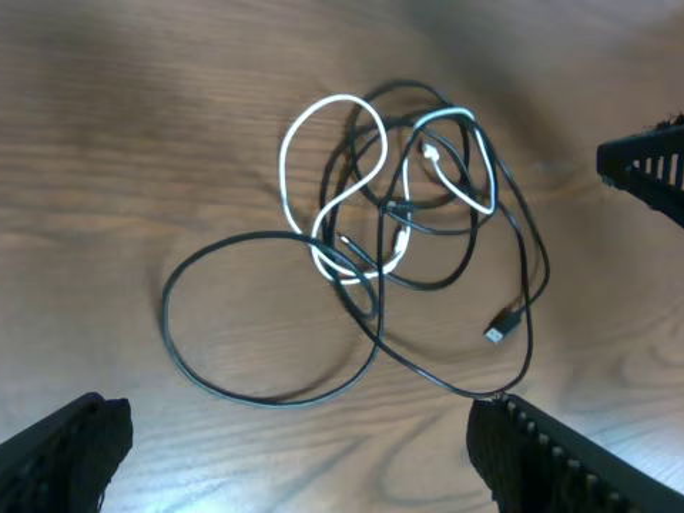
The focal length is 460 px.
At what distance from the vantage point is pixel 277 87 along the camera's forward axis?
389mm

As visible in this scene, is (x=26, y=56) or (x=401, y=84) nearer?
(x=26, y=56)

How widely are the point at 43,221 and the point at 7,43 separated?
0.125 meters

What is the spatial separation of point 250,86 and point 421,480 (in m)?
0.361

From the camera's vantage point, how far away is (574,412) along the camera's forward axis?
50.2 cm

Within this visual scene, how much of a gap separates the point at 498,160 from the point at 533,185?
57 millimetres

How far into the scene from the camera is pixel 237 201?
1.168ft

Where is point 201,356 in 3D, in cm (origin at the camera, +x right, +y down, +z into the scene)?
(-10.1, 7.2, 32.5)

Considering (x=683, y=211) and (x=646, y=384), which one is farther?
(x=646, y=384)

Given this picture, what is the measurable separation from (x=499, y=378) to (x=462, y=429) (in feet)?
0.216

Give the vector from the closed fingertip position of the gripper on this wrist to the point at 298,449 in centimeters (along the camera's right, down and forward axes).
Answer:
(-2.5, 11.3, 25.5)

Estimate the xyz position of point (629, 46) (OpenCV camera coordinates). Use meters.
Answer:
(0.398, -0.293, 0.676)

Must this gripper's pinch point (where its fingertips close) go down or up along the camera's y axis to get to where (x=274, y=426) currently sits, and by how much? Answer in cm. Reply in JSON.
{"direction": "down", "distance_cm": 9.4}

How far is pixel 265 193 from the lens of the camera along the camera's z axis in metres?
0.369

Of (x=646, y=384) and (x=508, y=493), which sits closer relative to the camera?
(x=508, y=493)

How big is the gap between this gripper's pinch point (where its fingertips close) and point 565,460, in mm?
48

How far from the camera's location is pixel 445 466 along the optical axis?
16.23 inches

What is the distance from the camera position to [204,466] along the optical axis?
0.314 meters

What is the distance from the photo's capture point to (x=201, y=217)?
34.0cm

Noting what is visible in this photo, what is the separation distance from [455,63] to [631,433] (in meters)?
0.453

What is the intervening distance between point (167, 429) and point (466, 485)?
270 millimetres

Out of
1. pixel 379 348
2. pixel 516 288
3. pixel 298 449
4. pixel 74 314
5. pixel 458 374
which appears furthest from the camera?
pixel 516 288

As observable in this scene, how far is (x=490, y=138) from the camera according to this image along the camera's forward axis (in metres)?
0.506

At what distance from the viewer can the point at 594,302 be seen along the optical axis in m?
0.546

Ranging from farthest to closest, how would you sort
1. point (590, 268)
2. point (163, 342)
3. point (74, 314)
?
1. point (590, 268)
2. point (163, 342)
3. point (74, 314)

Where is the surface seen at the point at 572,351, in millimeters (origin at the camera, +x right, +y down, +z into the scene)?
(244, 101, 515)

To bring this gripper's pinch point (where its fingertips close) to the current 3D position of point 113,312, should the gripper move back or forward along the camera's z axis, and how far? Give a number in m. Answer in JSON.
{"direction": "forward", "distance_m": 0.205}
